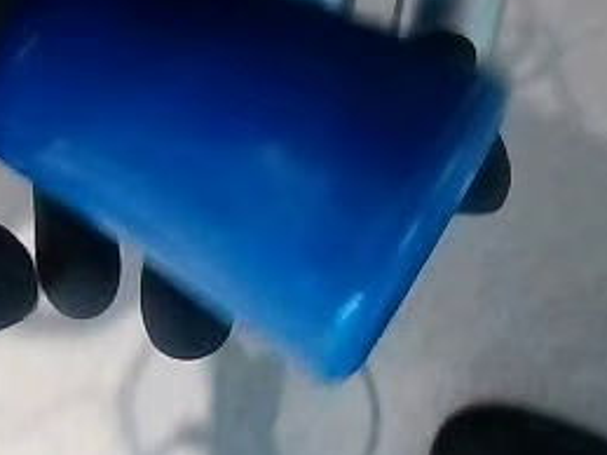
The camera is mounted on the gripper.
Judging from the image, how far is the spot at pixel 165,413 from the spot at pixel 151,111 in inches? 12
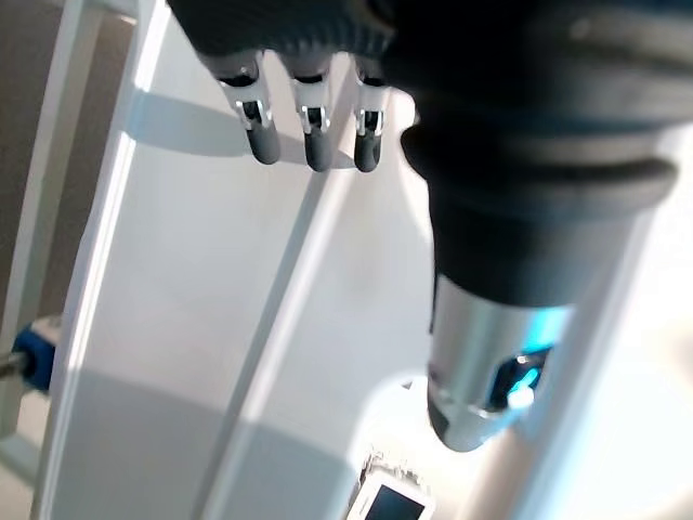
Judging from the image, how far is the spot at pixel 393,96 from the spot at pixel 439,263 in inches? 5
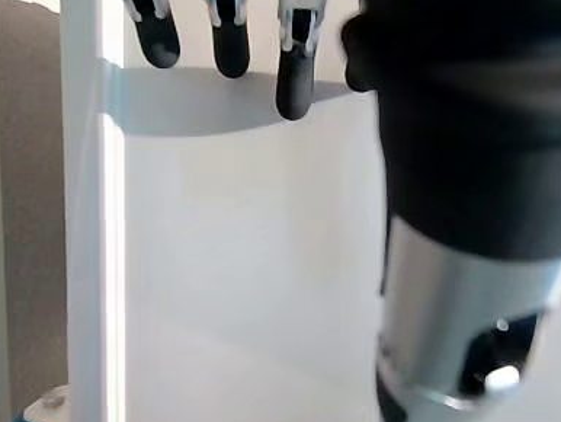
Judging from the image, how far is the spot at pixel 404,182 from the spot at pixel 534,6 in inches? 1
